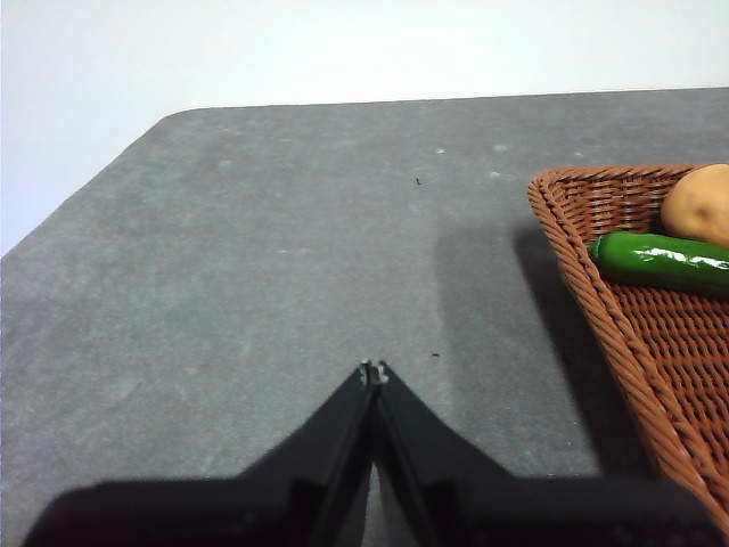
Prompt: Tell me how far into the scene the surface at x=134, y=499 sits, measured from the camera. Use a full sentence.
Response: The distance from the camera to the surface at x=134, y=499 comes out to 0.054 m.

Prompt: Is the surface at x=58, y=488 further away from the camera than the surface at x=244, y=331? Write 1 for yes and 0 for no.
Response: 0

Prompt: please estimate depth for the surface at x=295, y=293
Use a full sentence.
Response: In camera coordinates, the surface at x=295, y=293 has a depth of 0.362 m.

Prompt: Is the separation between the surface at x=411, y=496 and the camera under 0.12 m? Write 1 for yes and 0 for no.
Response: 1

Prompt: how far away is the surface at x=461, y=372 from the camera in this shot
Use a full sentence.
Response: The z-distance from the camera to the surface at x=461, y=372 is 0.292 m.

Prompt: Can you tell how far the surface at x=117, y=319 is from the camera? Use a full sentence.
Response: The camera is separated from the surface at x=117, y=319 by 0.347 m.

